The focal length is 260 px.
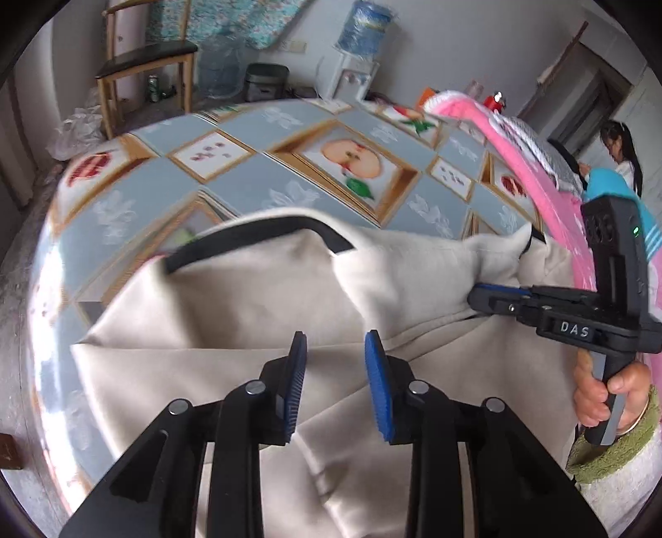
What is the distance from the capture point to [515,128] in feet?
1.844

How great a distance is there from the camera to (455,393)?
13.6 cm

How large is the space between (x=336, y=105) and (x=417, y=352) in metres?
0.348

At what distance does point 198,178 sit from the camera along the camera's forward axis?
189mm

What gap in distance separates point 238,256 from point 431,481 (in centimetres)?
14.6

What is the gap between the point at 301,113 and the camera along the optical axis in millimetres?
285

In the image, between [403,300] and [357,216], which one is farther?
[357,216]

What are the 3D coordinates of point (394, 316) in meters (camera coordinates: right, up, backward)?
(0.039, -0.029, -0.153)

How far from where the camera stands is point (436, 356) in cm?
14.9

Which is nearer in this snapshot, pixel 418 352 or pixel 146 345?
pixel 146 345

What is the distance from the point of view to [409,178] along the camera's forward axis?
272mm

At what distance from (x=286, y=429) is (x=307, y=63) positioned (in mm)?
1834

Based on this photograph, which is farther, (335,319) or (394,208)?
(394,208)

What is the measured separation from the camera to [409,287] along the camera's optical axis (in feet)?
0.513

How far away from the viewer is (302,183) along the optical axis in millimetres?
217

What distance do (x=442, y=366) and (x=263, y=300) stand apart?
0.400ft

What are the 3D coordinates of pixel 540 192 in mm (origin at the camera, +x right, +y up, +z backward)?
(425, 162, -375)
